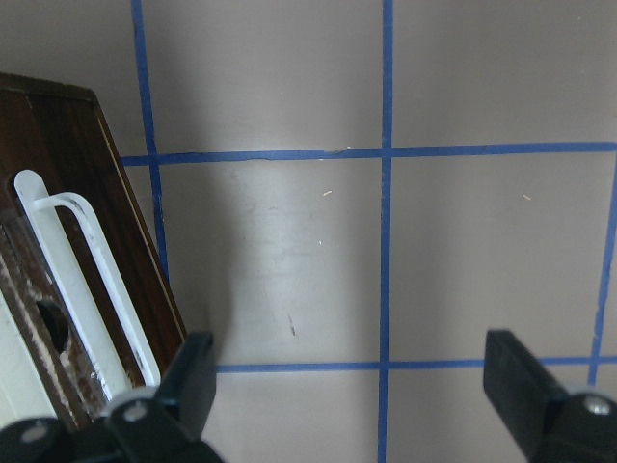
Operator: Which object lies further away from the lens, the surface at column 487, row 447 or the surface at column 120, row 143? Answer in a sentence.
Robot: Comparing the surface at column 120, row 143 and the surface at column 487, row 447, the more distant object is the surface at column 487, row 447.
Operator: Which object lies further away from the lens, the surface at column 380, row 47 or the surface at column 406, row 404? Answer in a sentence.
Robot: Comparing the surface at column 406, row 404 and the surface at column 380, row 47, the more distant object is the surface at column 406, row 404.
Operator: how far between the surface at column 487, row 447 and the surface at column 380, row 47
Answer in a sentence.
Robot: The distance of the surface at column 487, row 447 from the surface at column 380, row 47 is about 46.6 centimeters.
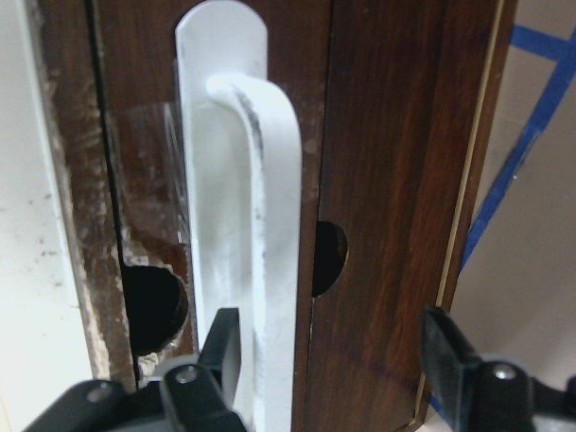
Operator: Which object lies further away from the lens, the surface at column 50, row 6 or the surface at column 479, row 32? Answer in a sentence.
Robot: Comparing the surface at column 479, row 32 and the surface at column 50, row 6, the more distant object is the surface at column 479, row 32.
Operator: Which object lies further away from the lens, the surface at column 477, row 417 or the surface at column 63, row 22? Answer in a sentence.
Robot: Comparing the surface at column 63, row 22 and the surface at column 477, row 417, the more distant object is the surface at column 63, row 22.
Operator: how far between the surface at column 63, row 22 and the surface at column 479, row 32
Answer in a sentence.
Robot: The distance of the surface at column 63, row 22 from the surface at column 479, row 32 is about 17.3 centimeters.
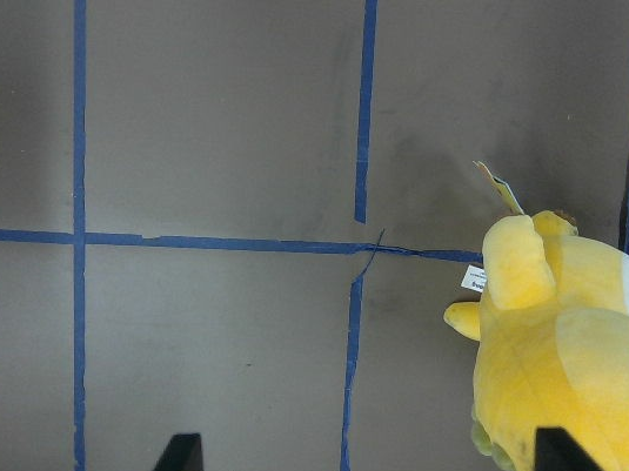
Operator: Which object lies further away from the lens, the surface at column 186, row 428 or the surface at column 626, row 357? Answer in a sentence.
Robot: Comparing the surface at column 626, row 357 and the surface at column 186, row 428, the more distant object is the surface at column 186, row 428.
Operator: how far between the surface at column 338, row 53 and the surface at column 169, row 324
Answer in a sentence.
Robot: The distance of the surface at column 338, row 53 from the surface at column 169, row 324 is about 27.3 centimeters.
